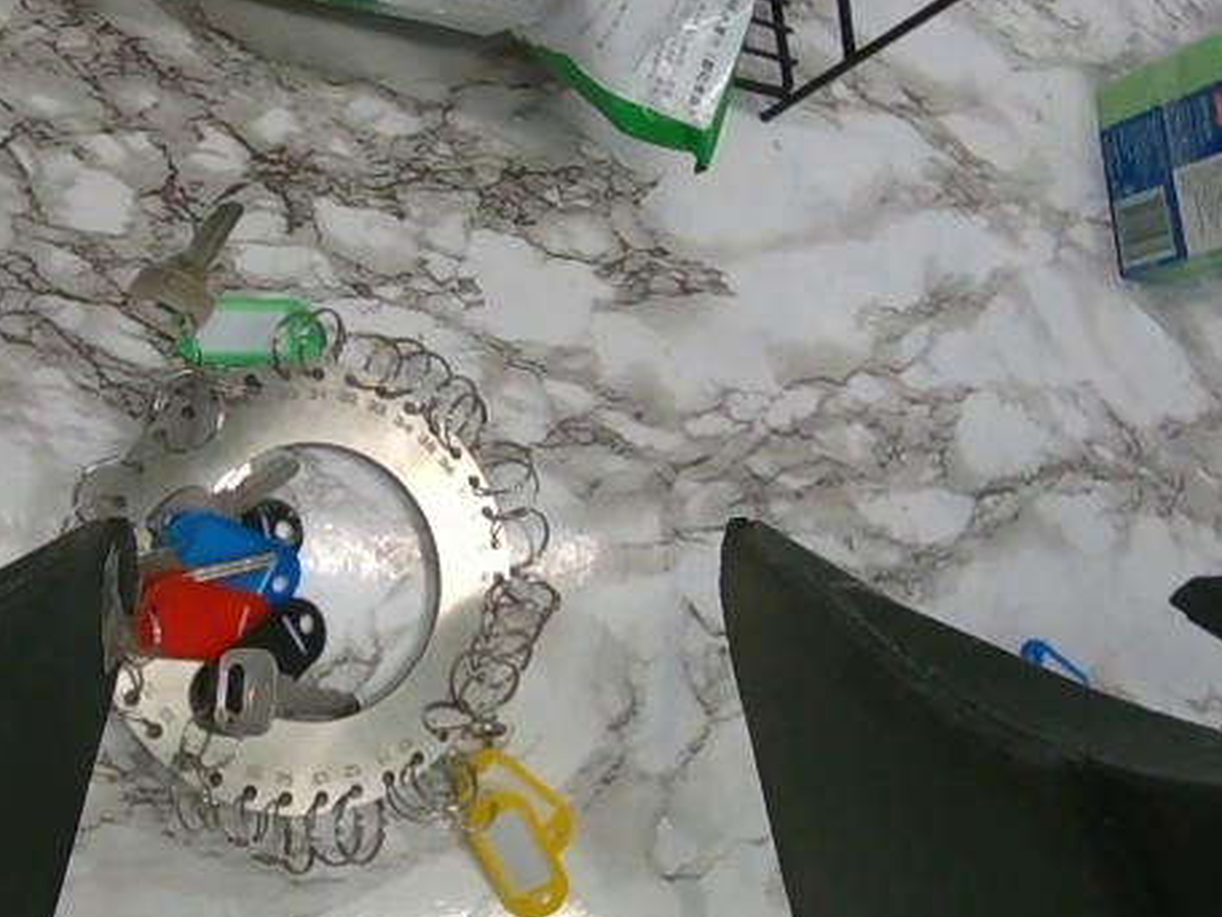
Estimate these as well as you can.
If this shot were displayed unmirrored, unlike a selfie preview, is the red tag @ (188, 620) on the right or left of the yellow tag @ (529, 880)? left
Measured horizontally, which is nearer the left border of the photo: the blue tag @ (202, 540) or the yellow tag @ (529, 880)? the blue tag
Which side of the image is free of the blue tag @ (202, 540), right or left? right
